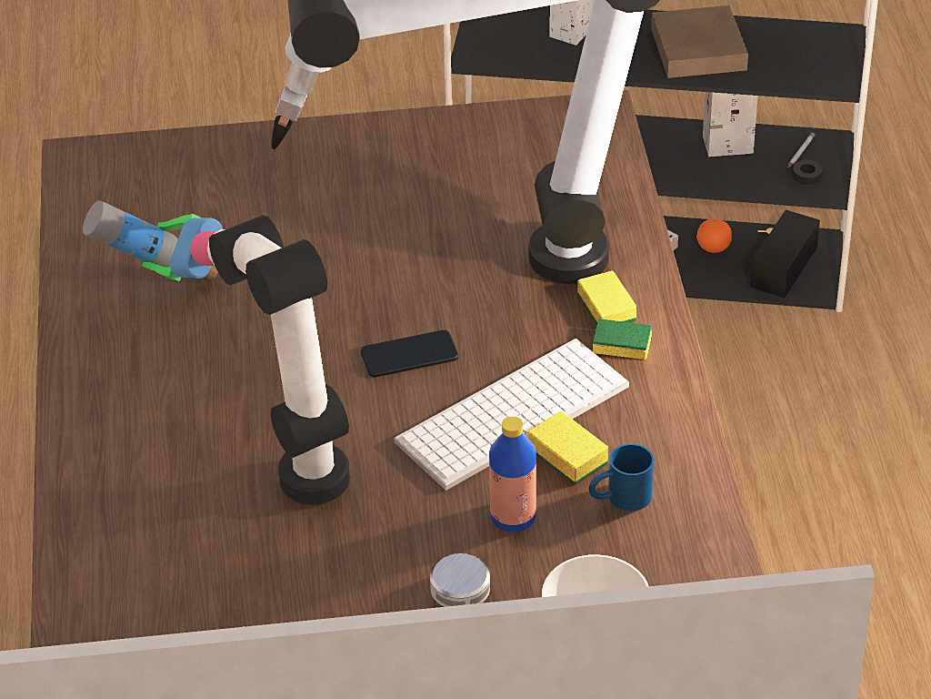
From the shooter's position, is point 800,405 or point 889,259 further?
point 889,259

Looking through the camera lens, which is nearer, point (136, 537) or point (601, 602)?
point (601, 602)

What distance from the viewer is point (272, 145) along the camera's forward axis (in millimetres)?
3707

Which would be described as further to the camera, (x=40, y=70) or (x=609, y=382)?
(x=40, y=70)

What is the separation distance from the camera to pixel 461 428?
144.67 inches

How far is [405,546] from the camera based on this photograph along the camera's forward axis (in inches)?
138.57

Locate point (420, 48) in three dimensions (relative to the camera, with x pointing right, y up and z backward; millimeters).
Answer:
(-111, 743, -5975)

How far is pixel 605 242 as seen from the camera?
3963 mm

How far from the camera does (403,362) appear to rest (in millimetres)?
3798

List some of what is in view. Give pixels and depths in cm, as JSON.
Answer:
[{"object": "sponge", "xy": [568, 448], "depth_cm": 361.0}, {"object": "can", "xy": [459, 581], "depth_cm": 342.1}]

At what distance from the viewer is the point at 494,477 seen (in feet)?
11.413

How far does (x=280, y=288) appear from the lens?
334.3 cm

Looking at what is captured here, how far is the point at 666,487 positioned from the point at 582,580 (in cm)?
24.5

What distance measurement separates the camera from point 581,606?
279.9cm

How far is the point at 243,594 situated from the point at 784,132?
2.196 meters

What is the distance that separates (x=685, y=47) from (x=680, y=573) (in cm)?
173.0

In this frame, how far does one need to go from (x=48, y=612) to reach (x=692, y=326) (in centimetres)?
112.1

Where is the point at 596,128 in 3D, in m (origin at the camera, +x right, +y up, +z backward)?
(0.204, 0.343, -3.763)
